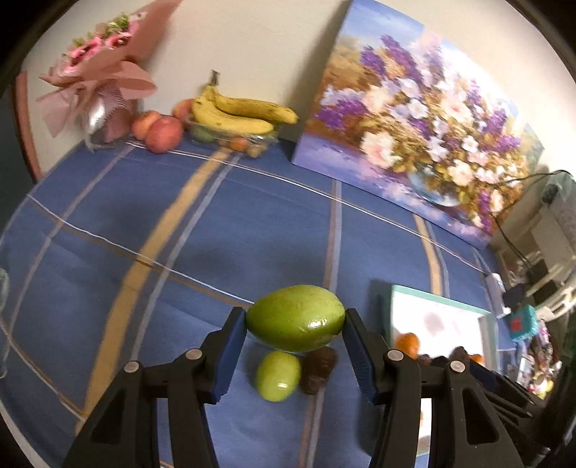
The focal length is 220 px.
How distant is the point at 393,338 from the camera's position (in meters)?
0.226

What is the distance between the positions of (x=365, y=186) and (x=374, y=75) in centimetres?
22.7

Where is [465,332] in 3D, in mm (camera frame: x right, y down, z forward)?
(322, 146, 294)

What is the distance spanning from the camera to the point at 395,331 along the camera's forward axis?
0.263 meters

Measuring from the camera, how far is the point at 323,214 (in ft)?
1.134

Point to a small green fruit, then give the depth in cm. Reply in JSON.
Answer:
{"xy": [279, 376], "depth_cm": 17.4}

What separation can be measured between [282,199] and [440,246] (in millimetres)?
348

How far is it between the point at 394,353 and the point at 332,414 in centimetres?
18.1

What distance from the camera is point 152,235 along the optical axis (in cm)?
24.5

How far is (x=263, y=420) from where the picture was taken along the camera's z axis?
17.1 centimetres

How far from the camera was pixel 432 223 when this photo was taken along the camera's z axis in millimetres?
447

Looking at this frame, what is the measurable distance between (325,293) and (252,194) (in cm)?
25.7

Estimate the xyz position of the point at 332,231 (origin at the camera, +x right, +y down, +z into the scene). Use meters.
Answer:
(0.063, -0.033, 0.330)

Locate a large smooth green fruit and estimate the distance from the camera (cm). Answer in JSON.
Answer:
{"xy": [288, 306], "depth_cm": 10.3}

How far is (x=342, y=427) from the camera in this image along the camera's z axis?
181 mm

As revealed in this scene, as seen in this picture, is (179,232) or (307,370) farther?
(179,232)

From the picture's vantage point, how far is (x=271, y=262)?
0.275 m

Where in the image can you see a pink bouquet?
(101,65)

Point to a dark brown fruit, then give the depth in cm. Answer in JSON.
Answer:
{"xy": [319, 365], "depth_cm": 19.7}

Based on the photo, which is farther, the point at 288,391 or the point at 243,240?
the point at 243,240

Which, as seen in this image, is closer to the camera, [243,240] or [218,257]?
[218,257]
